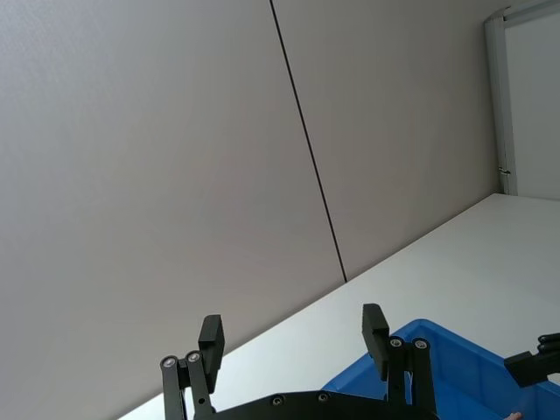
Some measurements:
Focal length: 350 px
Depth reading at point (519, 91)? 641 mm
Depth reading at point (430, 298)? 503 mm
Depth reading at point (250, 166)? 503 mm
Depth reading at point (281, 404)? 123 mm
